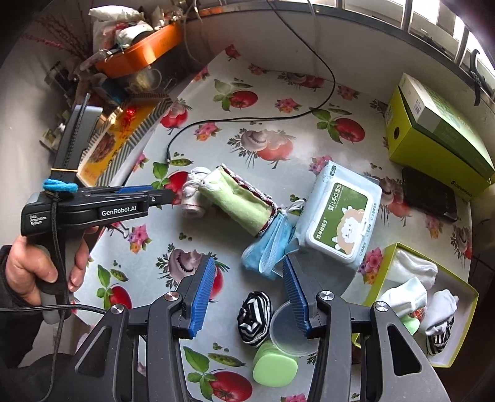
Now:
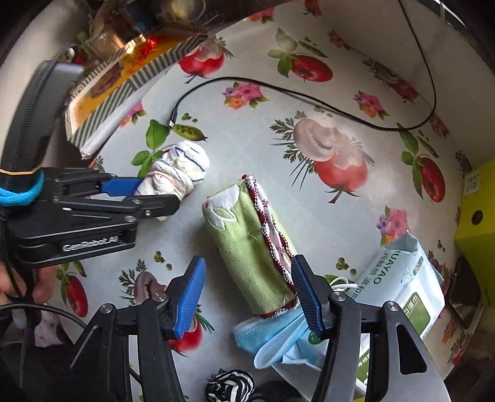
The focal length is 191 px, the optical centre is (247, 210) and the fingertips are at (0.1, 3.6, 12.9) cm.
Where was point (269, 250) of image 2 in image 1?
[247, 188]
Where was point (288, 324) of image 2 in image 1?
[272, 233]
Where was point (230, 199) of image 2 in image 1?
[217, 175]
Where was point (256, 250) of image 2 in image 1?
[240, 194]
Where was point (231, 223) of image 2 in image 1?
[222, 185]
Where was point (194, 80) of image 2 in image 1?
[173, 131]
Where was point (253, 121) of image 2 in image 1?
[216, 144]
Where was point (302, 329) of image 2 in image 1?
[280, 232]
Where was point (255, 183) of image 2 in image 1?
[224, 167]
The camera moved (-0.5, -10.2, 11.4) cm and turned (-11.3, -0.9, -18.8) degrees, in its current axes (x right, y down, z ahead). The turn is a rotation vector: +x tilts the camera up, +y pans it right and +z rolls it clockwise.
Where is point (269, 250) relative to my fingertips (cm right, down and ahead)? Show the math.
Same point in image 1: (247, 188)
Lens distortion: small
With the camera's turn undone = (247, 188) rotated by (11.3, 0.9, 18.8) degrees = (264, 151)
Disparity in y = 151 - 250 = -99 px
Pixels from centre = 151 - 210 = -59 px
Depth = (focal length * move down - pixels from centre * move ahead) / disparity = (191 * (-10.2) - (-59) * 11.4) / (-99) = (-1948.2 - (-672.6)) / (-99) = -1275.6 / (-99) = 12.9 cm
Right of the camera = (x - centre x) * depth / focal length = (269 - 247) * 12.9 / 191 = 1.5 cm
Down from the camera = (y - centre y) * depth / focal length = (250 - 210) * 12.9 / 191 = 2.7 cm
From the fingertips = (right, down, depth) - fingertips = (1.5, 2.7, 12.9) - (0.1, 3.6, 12.9) = (1.4, -0.9, 0.0) cm
Between the fingers? yes
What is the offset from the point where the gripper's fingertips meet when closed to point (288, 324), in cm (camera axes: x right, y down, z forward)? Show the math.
Same point in image 1: (272, 233)
Lens distortion: too large to triangulate
Depth ≈ 13.7 cm
Right of the camera ≈ 3.5 cm
Down from the camera ≈ 9.6 cm
From the fingertips = (right, down, depth) - fingertips = (3.5, 9.6, 13.7) - (0.1, 3.6, 12.9) = (3.4, 6.0, 0.8) cm
Between the fingers? no
